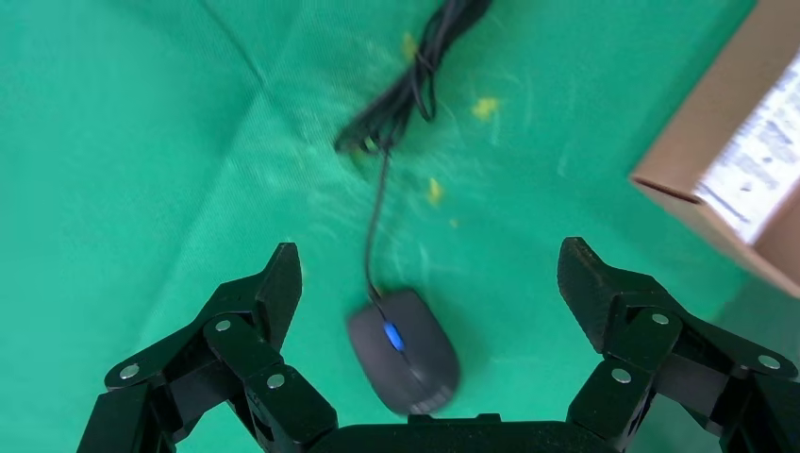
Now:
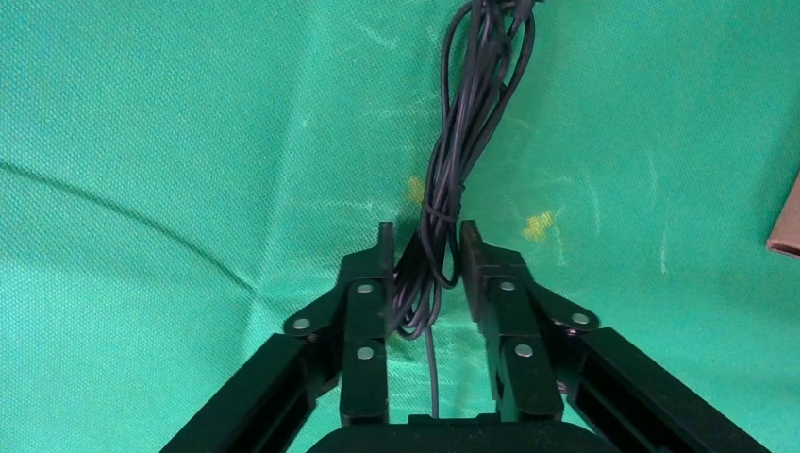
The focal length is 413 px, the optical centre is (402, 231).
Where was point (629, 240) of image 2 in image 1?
[543, 142]
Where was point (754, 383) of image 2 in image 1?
hidden
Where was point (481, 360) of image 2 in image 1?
[417, 202]
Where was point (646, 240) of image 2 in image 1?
[555, 146]
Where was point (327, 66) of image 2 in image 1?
out of view
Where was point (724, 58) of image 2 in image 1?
[639, 25]
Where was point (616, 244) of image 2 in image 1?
[534, 142]
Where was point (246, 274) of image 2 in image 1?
[261, 66]
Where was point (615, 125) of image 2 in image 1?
[558, 47]
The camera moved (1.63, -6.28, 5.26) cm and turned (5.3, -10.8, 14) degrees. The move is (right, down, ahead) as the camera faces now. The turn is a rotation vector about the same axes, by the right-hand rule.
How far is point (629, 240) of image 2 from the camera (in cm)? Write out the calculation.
In image 1: (543, 142)
Lens distortion: small
Without the rotation = (543, 142) rotated by (-5.3, 10.8, -14) degrees = (609, 132)
Disparity in y = 132 - 240 = -108 px
Pixels from centre = 132 - 231 = -99 px
Depth = (focal length * move down - pixels from centre * move ahead) / disparity = (413 * (-6.28) - (-99) * 5.26) / (-108) = (-2593.64 - (-520.74)) / (-108) = -2072.9 / (-108) = 19.2 cm
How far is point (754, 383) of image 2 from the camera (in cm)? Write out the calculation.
In image 1: hidden, so can't triangulate
Depth by eye: about 23.3 cm
